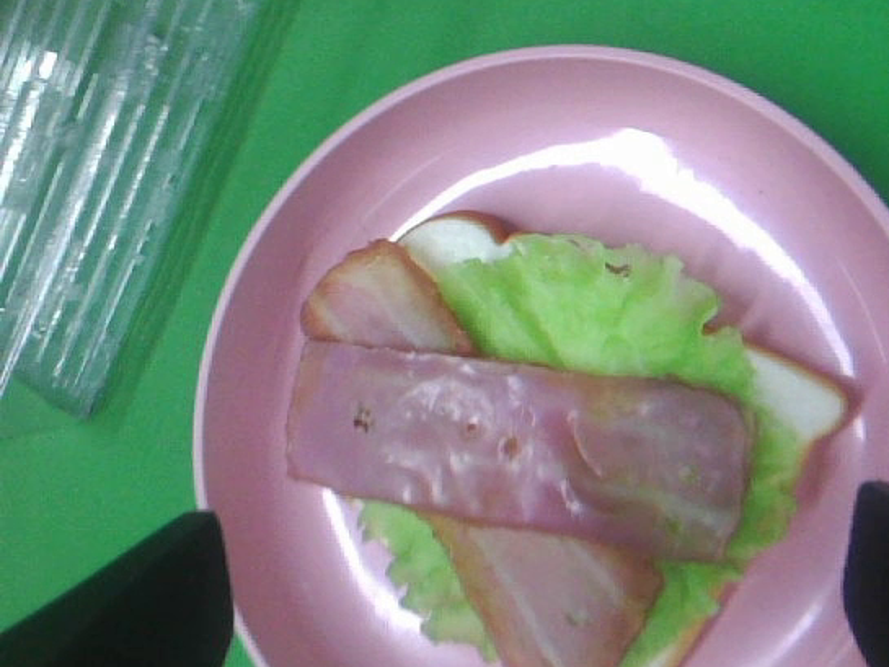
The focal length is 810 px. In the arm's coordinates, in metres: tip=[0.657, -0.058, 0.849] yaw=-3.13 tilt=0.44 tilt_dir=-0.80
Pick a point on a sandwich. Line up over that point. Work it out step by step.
Sandwich: pixel (539, 473)
Spot straight below the gripper: (620, 458)
Error right in the picture ~ -0.020 m
Error up in the picture ~ -0.005 m
Picture right, in the arm's axes = (cos(yaw), sin(yaw)) = (cos(-3.13), sin(-3.13)) = (-1.000, -0.012)
Picture up, in the arm's axes = (-sin(yaw), cos(yaw)) = (0.012, -1.000)
Move = error right * picture right + error up * picture up = -0.020 * (-1.000, -0.012) + (-0.005) * (0.012, -1.000) = (0.020, 0.005) m
Goal = tip + move = (0.657, -0.058) + (0.020, 0.005) = (0.677, -0.053) m
Length of the move = sqrt(0.020**2 + 0.005**2) = 0.021 m
Lined up to begin with (within 0.02 m)? 0.021 >= 0.02, so no
